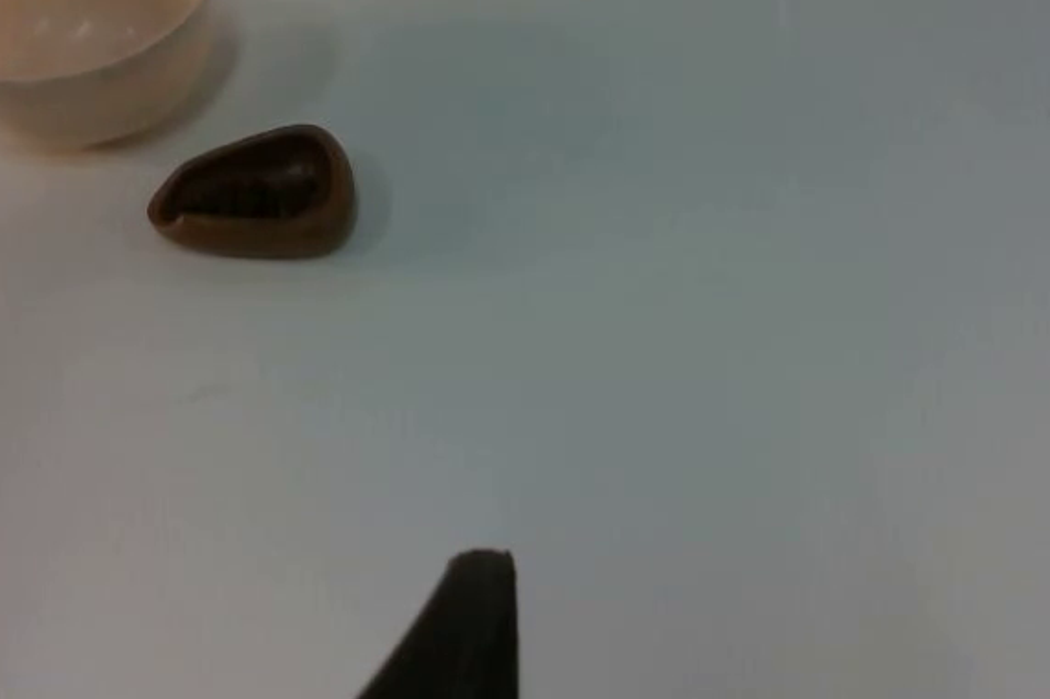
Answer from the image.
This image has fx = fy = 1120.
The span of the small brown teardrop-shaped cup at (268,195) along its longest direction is 9.0 centimetres.
